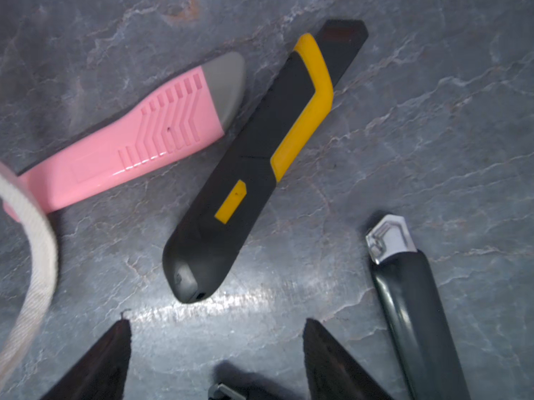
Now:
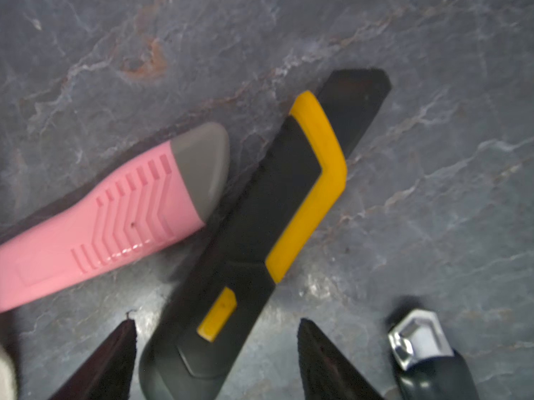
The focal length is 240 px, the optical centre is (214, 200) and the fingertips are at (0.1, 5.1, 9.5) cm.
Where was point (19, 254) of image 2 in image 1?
[75, 155]
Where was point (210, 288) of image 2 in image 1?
[226, 182]
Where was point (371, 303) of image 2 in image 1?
[353, 212]
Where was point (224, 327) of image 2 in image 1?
[236, 211]
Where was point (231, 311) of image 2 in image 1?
[242, 198]
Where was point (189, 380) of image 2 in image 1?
[204, 256]
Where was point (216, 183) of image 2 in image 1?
[234, 101]
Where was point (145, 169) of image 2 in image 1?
[181, 85]
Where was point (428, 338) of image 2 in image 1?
[397, 237]
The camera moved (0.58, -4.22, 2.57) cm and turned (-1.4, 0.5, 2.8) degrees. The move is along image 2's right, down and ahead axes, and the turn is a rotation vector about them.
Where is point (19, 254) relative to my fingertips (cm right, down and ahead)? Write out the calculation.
In image 1: (75, 155)
Lens distortion: small
Corrected for the turn = (75, 155) rotated by (1.4, -0.5, -2.8) degrees = (69, 156)
Shift in y = 156 - 254 = -98 px
Pixels from centre = 156 - 200 = -44 px
Depth = (focal length × move down - pixels from centre × move ahead) / shift = (240 × (-4.22) - (-44) × 2.57) / (-98) = (-1012.8 - (-113.08)) / (-98) = -899.72 / (-98) = 9.2 cm
Right of the camera ≈ -7.5 cm
Down from the camera ≈ 1.9 cm
Offset = (right, down, depth) - fingertips = (-7.5, 1.9, 9.2) - (0.1, 5.1, 9.5) = (-7.6, -3.2, -0.3) cm
If I closed now, would that point be between the fingertips? no
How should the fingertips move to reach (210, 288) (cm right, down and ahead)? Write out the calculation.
In image 1: (226, 182)
Lens distortion: small
Corrected for the turn = (226, 182) rotated by (1.4, -0.5, -2.8) degrees = (223, 176)
Shift in y = 176 - 288 = -112 px
Pixels from centre = 176 - 200 = -24 px
Depth = (focal length × move down - pixels from centre × move ahead) / shift = (240 × (-4.22) - (-24) × 2.57) / (-112) = (-1012.8 - (-61.68)) / (-112) = -951.12 / (-112) = 8.5 cm
Right of the camera ≈ -0.1 cm
Down from the camera ≈ 2.9 cm
Offset = (right, down, depth) - fingertips = (-0.1, 2.9, 8.5) - (0.1, 5.1, 9.5) = (-0.2, -2.2, -1.0) cm
If I closed now, would that point be between the fingertips? no
